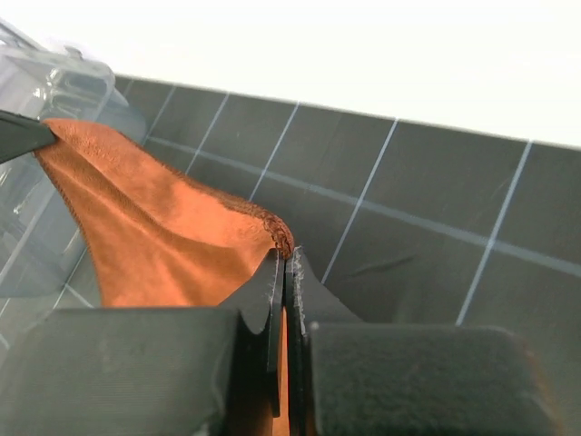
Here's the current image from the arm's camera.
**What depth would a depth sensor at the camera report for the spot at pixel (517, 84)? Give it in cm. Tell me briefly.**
The spot at pixel (517, 84) sits 24.7 cm from the camera.

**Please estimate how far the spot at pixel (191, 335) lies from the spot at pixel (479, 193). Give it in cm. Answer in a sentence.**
The spot at pixel (479, 193) lies at a distance from the spot at pixel (191, 335) of about 27.7 cm.

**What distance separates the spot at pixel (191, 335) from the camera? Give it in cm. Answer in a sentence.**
The distance between the lens and the spot at pixel (191, 335) is 3.3 cm.

